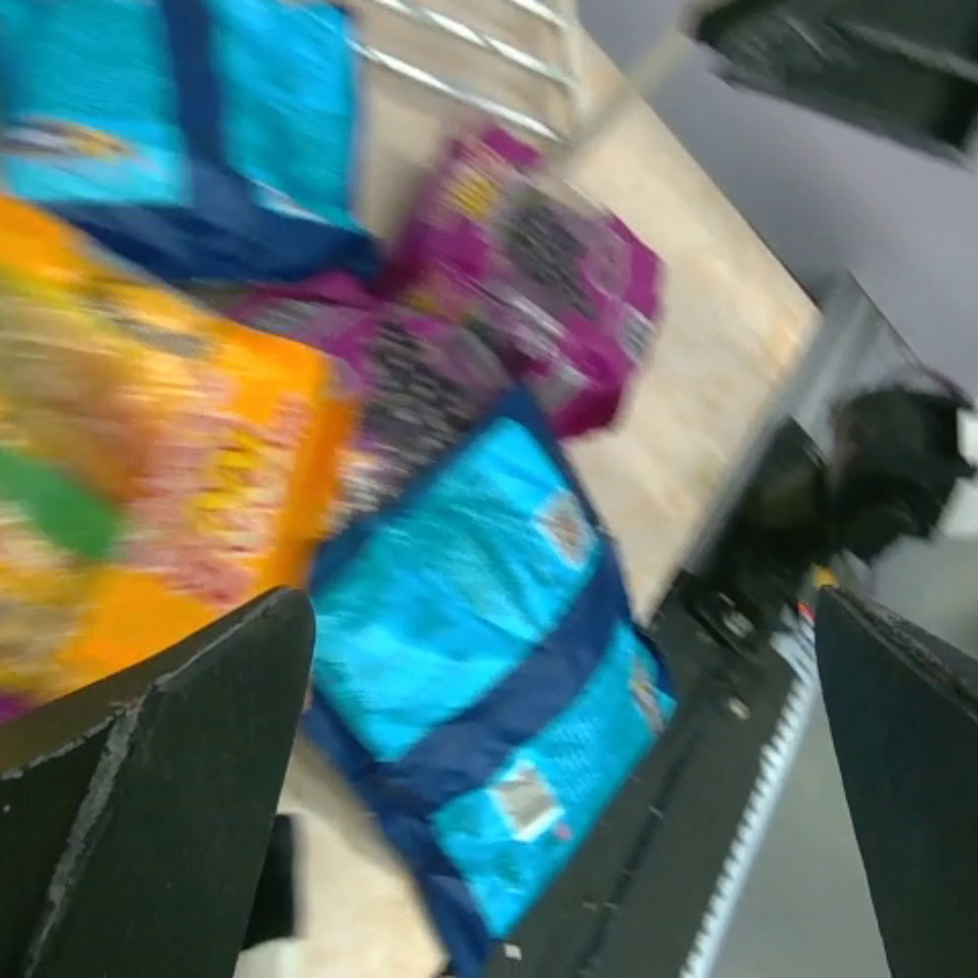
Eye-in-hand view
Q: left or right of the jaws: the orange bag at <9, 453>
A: left
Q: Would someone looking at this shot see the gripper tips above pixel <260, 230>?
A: no
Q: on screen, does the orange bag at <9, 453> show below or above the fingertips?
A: above
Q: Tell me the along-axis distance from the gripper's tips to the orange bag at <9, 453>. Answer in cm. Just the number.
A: 9.0
